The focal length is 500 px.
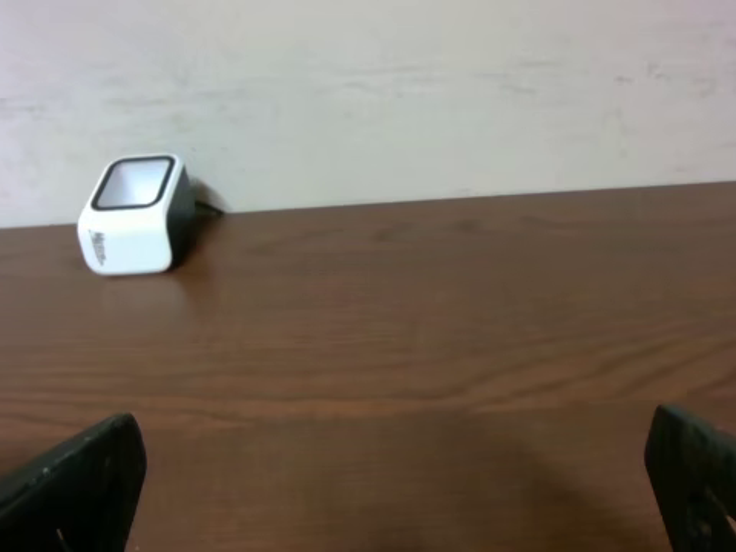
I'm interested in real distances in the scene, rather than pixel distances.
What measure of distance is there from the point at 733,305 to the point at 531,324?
6.37 inches

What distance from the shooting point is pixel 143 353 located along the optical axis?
39.6 cm

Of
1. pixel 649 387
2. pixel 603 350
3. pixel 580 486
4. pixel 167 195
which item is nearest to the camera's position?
pixel 580 486

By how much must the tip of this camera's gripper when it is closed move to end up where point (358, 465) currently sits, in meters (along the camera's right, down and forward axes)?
(-0.009, 0.075, 0.192)

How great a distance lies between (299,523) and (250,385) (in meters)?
0.117

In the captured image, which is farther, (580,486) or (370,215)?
(370,215)

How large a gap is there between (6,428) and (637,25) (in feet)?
2.150

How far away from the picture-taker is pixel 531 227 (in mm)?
520

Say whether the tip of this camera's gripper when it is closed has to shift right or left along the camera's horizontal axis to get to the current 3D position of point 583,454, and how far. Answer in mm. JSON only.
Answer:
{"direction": "right", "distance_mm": 119}

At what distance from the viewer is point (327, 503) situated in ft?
0.879

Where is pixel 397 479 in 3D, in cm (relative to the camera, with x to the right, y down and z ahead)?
(1.7, 11.3, 27.6)

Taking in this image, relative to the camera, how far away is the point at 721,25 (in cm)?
49.9

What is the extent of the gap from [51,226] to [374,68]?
444 millimetres

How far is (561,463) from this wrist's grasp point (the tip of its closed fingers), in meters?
0.218

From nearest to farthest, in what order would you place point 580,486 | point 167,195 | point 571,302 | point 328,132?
point 580,486 → point 571,302 → point 167,195 → point 328,132

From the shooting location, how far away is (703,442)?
0.080m

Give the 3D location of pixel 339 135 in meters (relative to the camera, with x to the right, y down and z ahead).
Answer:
(-0.032, -0.161, 0.570)

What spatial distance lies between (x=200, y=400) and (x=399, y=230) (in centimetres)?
28.0

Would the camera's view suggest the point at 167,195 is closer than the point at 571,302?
No

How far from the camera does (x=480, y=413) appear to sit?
310 mm

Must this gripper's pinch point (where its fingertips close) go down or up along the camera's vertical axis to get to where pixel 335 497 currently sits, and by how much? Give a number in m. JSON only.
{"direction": "down", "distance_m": 0.086}

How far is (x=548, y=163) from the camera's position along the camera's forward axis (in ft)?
1.898

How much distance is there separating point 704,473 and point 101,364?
0.406 meters

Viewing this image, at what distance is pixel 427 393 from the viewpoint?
331 mm

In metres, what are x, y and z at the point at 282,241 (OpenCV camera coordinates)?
(-0.091, -0.037, 0.542)

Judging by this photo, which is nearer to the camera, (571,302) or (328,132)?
(571,302)

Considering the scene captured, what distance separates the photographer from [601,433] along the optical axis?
11.34 inches
